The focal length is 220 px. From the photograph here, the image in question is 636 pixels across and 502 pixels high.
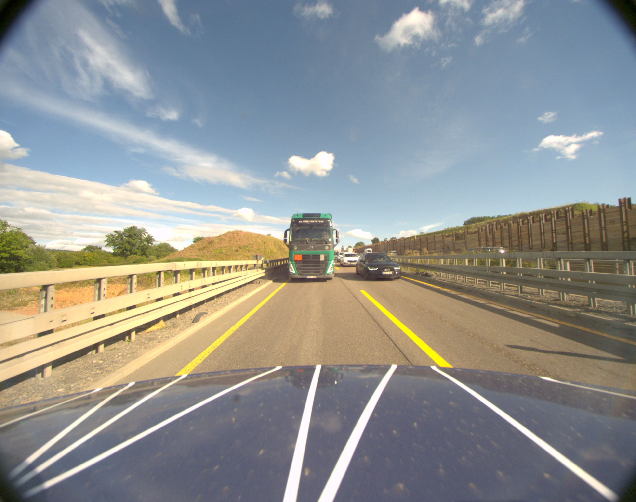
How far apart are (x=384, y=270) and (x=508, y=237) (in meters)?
24.1

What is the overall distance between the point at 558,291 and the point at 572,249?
70.3 ft

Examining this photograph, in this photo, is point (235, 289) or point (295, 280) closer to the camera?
point (235, 289)

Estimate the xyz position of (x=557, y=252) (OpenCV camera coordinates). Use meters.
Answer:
(22.36, -0.12, 20.99)

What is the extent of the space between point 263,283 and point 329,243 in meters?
4.08

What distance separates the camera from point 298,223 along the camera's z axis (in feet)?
37.6

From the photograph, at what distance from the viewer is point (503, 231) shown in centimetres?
2697

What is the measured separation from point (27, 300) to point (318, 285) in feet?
30.5

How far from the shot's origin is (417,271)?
13.8 m

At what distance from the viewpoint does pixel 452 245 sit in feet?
122

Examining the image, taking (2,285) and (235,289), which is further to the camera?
(2,285)

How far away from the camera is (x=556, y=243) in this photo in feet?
68.9

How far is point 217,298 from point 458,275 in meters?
9.55

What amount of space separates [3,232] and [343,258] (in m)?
93.6

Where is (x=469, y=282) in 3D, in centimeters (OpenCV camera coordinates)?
(704, 136, 1050)

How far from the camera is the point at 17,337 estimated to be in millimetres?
2254

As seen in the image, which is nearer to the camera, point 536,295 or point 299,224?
point 536,295

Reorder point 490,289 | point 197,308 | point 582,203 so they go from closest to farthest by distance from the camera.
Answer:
point 197,308, point 490,289, point 582,203

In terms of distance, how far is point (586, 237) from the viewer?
18.7 meters

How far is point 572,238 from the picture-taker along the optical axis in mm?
19674

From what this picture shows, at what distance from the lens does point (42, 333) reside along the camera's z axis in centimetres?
247

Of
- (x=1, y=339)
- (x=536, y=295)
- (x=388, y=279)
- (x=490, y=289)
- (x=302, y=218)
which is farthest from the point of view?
(x=388, y=279)

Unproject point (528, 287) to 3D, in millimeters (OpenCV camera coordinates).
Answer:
(6066, 989, 6459)
